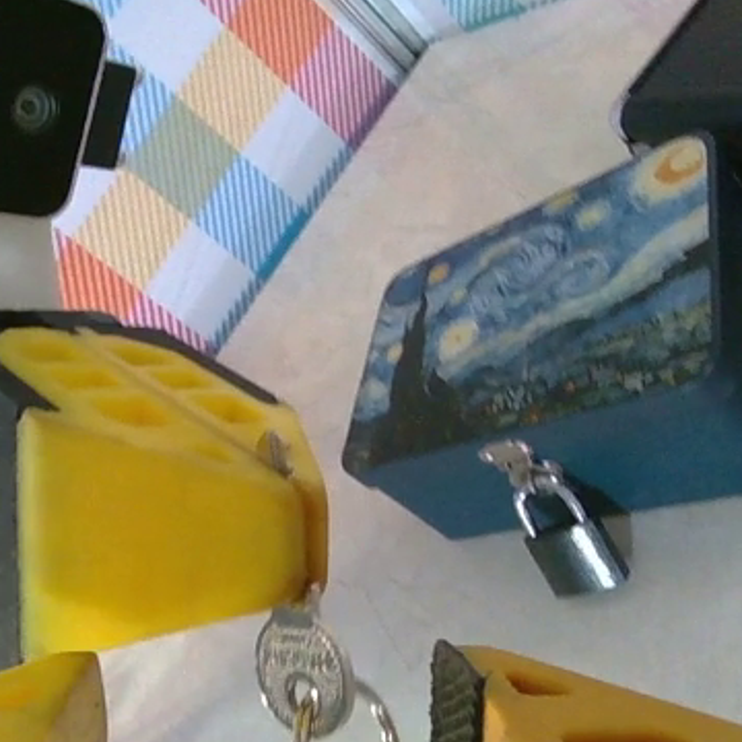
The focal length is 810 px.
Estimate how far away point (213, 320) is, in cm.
85.2
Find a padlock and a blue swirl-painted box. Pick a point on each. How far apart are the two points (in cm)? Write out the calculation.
Padlock: pixel (576, 555), depth ≈ 32.0 cm
Blue swirl-painted box: pixel (611, 328), depth ≈ 29.9 cm
Difference across the image ≈ 8.9 cm
Depth difference = 32.0 - 29.9 = 2.1 cm
Total distance = sqrt(difference across the image^2 + depth difference^2) = sqrt(8.9^2 + 2.1^2) = 9.1 cm
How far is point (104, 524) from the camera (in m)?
0.10
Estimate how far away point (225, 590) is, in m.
0.10
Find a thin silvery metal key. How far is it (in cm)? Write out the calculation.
Position in the image: (299, 654)
Opposite edges: (274, 612), (330, 732)
Size in pixels = sqrt((330 - 274)^2 + (732 - 612)^2) = 132 px
Physical size ≈ 1.8 cm
Distance from the camera = focal length * physical size / size in pixels = 810 * 1.8 / 132 = 11.0 cm
